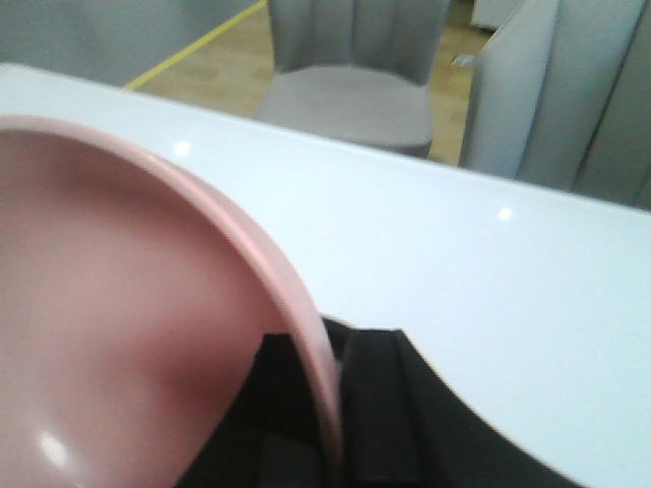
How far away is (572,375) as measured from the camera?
42.0cm

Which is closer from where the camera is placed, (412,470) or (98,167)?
(412,470)

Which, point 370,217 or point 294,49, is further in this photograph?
point 294,49

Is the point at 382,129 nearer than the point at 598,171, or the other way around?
the point at 598,171

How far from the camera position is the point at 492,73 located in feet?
2.950

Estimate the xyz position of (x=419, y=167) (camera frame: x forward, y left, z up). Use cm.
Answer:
(62.5, -12.1, 8.1)

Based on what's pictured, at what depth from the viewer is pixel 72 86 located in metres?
0.739

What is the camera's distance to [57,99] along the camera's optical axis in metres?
0.710

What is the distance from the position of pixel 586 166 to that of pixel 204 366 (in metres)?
1.027

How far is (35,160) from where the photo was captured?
0.124 meters

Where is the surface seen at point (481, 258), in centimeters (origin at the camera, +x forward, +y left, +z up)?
(51.4, -16.3, -2.7)

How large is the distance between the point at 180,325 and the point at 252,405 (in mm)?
66

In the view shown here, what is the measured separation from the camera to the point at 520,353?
434 millimetres

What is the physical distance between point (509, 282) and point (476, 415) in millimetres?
444

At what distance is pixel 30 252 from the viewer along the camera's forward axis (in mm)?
140

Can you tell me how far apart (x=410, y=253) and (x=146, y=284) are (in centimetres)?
39.8

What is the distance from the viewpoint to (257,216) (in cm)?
54.7

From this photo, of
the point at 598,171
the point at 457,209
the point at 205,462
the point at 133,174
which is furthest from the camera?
the point at 598,171

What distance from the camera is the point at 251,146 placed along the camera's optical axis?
644 mm

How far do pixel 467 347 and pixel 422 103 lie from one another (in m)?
1.040

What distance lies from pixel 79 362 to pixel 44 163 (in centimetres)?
6.1

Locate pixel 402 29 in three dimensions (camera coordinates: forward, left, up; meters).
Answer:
(1.360, -0.214, 0.546)

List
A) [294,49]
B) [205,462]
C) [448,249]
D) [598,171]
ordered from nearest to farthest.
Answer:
[205,462] → [448,249] → [598,171] → [294,49]
